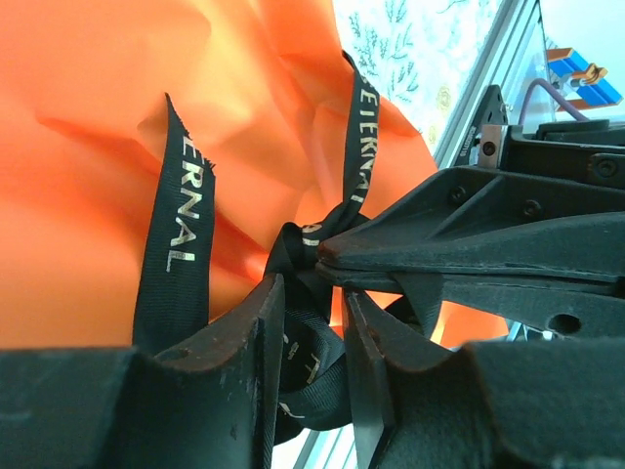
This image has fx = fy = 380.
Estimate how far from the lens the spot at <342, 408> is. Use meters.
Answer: 0.151 meters or so.
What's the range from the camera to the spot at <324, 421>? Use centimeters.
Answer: Roughly 15.2 centimeters from the viewpoint.
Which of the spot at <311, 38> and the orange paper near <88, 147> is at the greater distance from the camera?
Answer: It's the spot at <311, 38>.
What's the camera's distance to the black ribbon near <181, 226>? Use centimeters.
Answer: Approximately 13.3 centimeters.
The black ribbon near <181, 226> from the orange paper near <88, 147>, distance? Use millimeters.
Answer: Estimated: 39 millimeters.
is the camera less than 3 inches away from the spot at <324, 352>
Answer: no
